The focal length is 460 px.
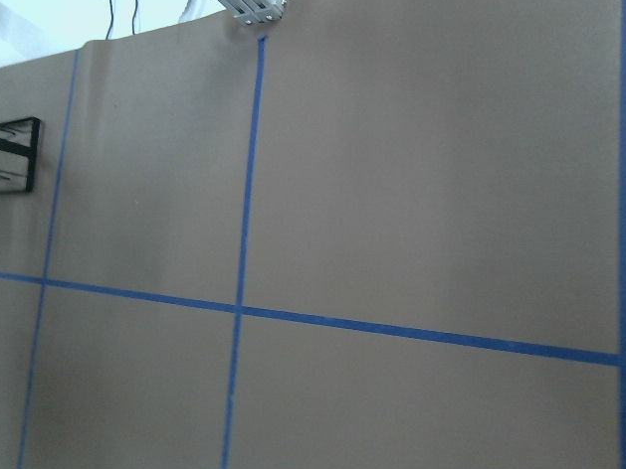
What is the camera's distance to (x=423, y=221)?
0.468 metres

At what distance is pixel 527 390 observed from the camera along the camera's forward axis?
1.326 feet

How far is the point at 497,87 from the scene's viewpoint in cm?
45.1

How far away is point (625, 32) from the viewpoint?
1.327 ft

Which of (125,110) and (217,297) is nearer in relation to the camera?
(217,297)

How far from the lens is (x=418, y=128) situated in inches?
19.03

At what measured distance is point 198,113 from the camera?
637 millimetres

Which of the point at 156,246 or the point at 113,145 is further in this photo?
the point at 113,145

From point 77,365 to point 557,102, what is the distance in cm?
71.4

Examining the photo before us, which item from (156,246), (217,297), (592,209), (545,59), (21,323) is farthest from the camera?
(21,323)

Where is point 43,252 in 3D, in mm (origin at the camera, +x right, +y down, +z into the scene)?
(-451, 31, 765)

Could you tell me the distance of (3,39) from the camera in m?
1.128

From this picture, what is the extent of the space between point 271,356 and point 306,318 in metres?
0.063

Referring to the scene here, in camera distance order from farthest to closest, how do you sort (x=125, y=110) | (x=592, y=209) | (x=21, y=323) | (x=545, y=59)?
1. (x=21, y=323)
2. (x=125, y=110)
3. (x=545, y=59)
4. (x=592, y=209)

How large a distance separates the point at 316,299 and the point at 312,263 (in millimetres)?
41

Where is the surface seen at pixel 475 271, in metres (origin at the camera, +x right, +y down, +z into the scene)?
(0.154, 0.036, 0.438)

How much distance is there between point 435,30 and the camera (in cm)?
48.9

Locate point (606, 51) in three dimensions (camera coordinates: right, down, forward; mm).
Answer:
(264, -165, 410)

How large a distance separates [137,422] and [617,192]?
2.019 feet

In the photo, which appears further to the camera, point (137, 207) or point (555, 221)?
point (137, 207)

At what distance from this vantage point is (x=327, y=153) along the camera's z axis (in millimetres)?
531

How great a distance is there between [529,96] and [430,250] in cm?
17.4

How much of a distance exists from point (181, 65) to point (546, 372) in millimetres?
601
